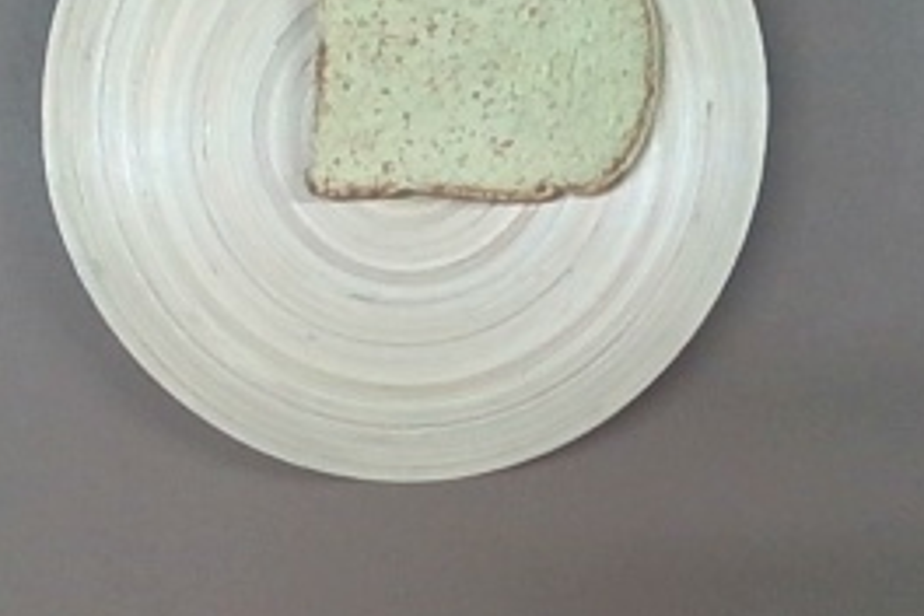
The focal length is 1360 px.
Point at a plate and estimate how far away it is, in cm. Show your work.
Position in the image: (365, 337)
Endpoints: (48, 77), (762, 145)
Size in the image = √((762 − 48)² + (145 − 77)²) = 717 px
Physical size ≈ 29.8 cm
Distance = focal length × physical size ÷ size in the image = 1360 × 29.8 ÷ 717 = 56.5 cm
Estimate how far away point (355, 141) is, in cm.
57.6
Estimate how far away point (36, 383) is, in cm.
62.6
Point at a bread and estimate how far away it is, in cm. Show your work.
Position in the image: (491, 57)
Endpoints: (321, 53), (660, 68)
Size in the image = √((660 − 321)² + (68 − 53)²) = 339 px
Physical size ≈ 14.1 cm
Distance = focal length × physical size ÷ size in the image = 1360 × 14.1 ÷ 339 = 56.6 cm
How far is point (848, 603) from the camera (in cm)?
63.4
